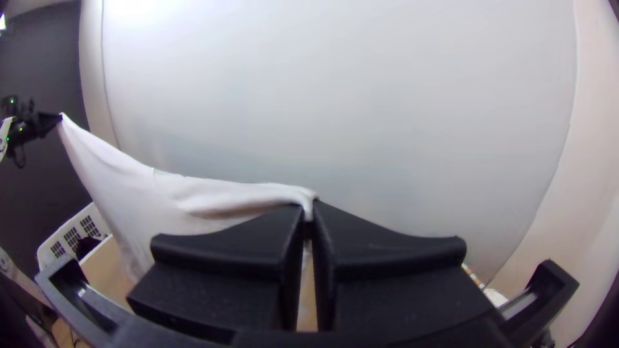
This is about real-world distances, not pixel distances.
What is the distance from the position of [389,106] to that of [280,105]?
10.04 inches

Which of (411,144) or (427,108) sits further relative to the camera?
(411,144)

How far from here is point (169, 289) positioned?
1.18 inches

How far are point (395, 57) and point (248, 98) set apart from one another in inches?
14.31

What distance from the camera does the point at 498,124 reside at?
389mm

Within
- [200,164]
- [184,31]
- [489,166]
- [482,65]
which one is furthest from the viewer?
[200,164]

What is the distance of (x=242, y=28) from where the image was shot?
1.531 feet

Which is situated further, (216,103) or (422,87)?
(216,103)

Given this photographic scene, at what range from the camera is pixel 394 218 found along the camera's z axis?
565 mm

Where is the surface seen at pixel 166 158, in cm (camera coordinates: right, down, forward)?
(-56.2, 4.3, 73.3)

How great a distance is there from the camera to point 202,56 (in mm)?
525

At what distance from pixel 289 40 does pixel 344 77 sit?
0.149 meters

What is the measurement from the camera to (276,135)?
559 mm

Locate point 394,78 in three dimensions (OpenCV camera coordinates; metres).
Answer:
(0.179, -0.147, 0.428)

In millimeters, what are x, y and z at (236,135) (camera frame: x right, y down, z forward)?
(-206, -34, 594)

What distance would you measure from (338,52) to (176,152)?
64.1 centimetres

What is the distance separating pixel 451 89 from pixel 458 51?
0.086m

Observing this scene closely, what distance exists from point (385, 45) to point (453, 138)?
263mm

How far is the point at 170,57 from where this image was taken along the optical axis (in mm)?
552

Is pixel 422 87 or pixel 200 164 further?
pixel 200 164

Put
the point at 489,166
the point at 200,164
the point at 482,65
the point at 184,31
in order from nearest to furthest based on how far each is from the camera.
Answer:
the point at 482,65 < the point at 489,166 < the point at 184,31 < the point at 200,164

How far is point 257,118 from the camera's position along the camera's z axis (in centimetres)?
55.4

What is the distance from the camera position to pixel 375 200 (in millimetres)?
559
